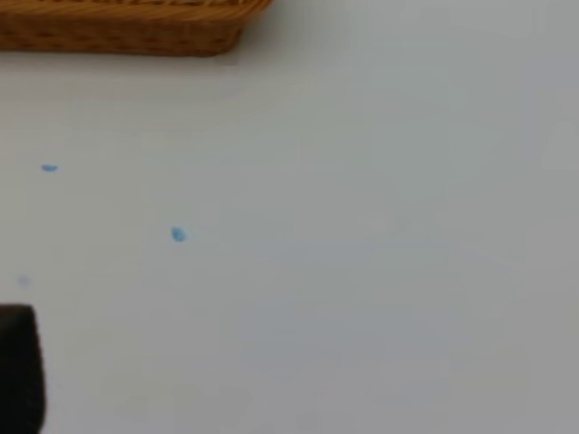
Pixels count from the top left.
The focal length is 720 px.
### What's the straight-line gap from fingertip to the orange-tan basket at pixel 90,21 (centimetres)? Answer in JSON.
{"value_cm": 42.7}

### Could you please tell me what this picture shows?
It shows a mostly bare, whitish surface with a few small blue marks, part of an orange-brown woven basket at the top left, and a black shape at the lower left edge.

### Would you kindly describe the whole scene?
A plain, pale surface fills most of the view, with a few small bluish marks on its left side. Part of an orange-brown woven basket is visible in the top left corner. A black shape, probably part of the gripper, enters at the lower left edge.

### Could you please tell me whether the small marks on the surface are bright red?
No, they're blue.

